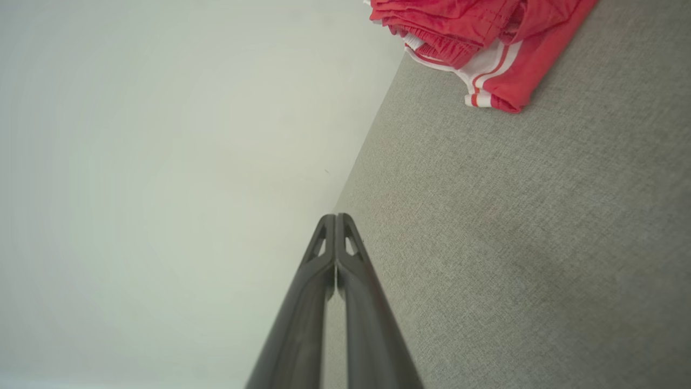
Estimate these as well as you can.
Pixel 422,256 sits 231 mm from the camera.
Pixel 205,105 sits 453 mm from the camera.
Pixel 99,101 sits 415 mm from the camera.
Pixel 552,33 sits 149 mm from the camera.
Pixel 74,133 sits 423 mm from the camera.
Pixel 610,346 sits 110 mm from the camera.
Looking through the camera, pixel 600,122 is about 135 mm away.
